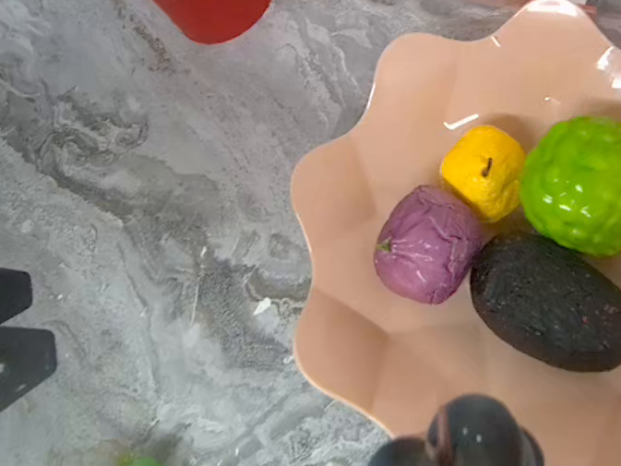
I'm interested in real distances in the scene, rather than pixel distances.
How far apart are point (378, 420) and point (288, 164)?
0.19m

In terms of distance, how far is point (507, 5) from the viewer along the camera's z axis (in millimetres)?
416

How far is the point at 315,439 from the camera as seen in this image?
15.16 inches

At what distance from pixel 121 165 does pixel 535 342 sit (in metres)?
0.34

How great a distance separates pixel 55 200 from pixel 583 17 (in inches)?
16.15

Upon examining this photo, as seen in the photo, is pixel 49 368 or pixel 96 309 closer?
pixel 49 368

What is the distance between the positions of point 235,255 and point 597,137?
9.96 inches

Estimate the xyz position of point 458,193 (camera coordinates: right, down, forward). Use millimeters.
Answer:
(83, -21, 341)

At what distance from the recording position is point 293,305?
1.363 ft

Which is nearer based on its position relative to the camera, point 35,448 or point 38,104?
point 35,448

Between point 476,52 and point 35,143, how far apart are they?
376 millimetres

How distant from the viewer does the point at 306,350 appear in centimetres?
33.1

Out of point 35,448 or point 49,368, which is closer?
point 49,368

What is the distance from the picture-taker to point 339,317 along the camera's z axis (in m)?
0.35

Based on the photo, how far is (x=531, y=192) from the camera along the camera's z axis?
0.994 ft

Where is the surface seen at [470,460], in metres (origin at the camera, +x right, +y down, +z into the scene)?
(0.023, 0.030, 0.091)

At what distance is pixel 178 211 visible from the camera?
47.7 centimetres

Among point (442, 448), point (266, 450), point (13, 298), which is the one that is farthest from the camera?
point (266, 450)

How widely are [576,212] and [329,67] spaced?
23.6cm

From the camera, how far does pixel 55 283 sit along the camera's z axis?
0.50m

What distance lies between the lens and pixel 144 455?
1.404ft

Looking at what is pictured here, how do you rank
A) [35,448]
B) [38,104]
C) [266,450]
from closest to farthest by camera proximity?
[266,450], [35,448], [38,104]

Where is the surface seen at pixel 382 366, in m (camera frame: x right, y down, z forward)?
(0.040, 0.064, 0.339)
